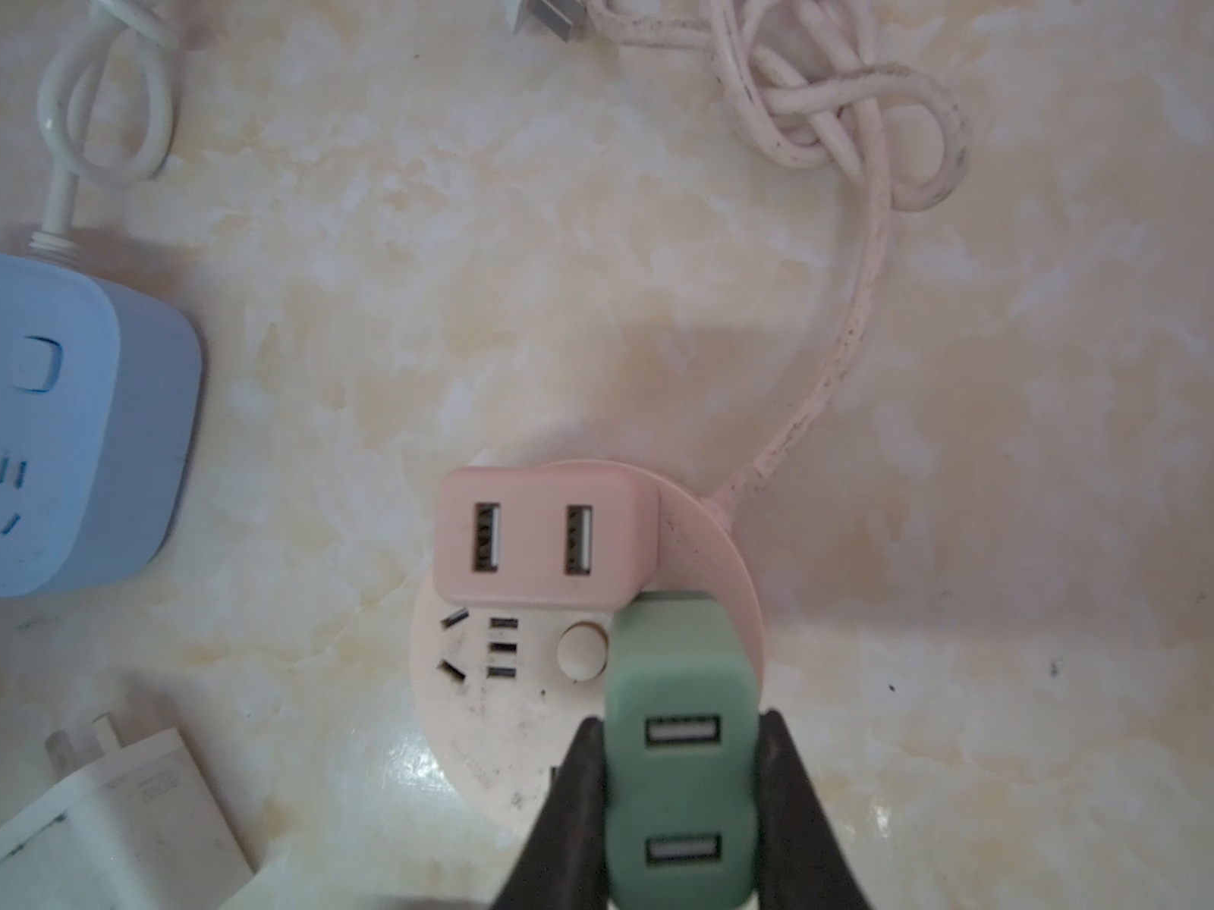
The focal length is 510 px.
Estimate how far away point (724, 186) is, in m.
0.18
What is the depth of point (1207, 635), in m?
0.16
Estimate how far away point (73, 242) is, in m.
0.19
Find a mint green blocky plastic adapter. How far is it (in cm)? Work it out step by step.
Location: (683, 696)
Opposite edges: (605, 751), (755, 751)
Size in pixels = 755 - 605 = 150 px
Actual size: about 2.2 cm
Depth = focal length * actual size / size in pixels = 510 * 2.2 / 150 = 7.5 cm
